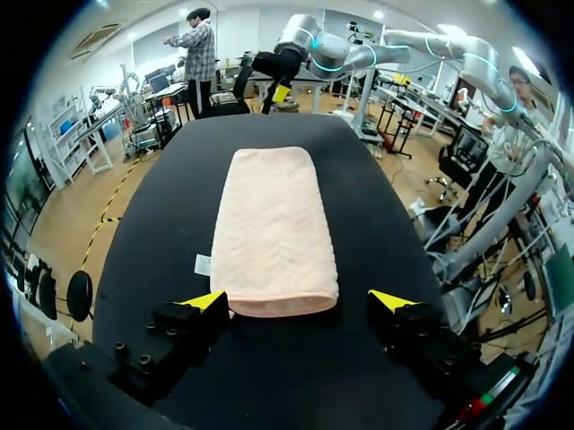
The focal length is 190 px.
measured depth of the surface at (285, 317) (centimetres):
23.9
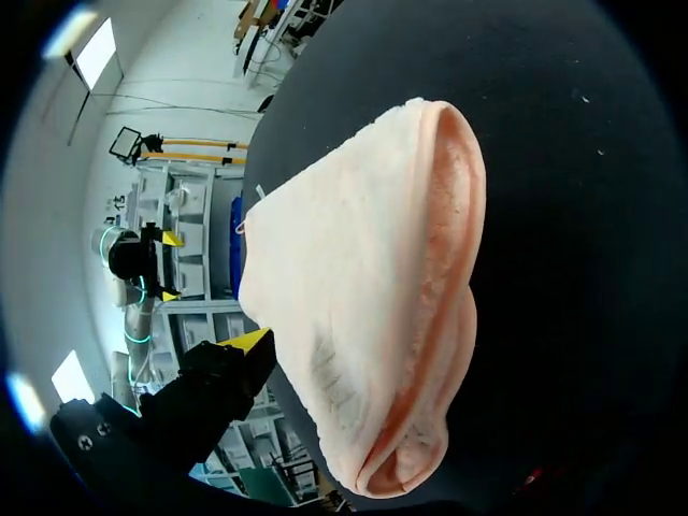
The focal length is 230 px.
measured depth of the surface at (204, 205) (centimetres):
177.3
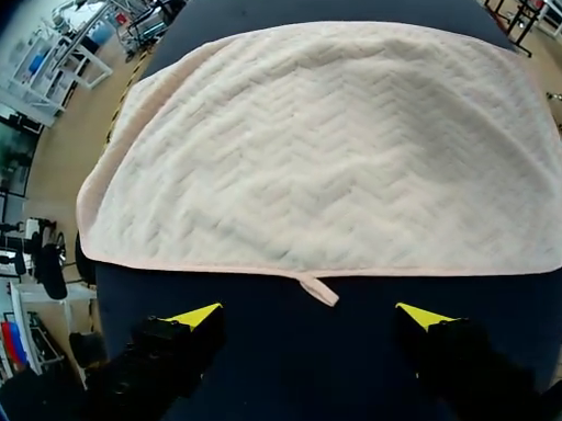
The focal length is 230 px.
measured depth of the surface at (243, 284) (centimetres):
20.0
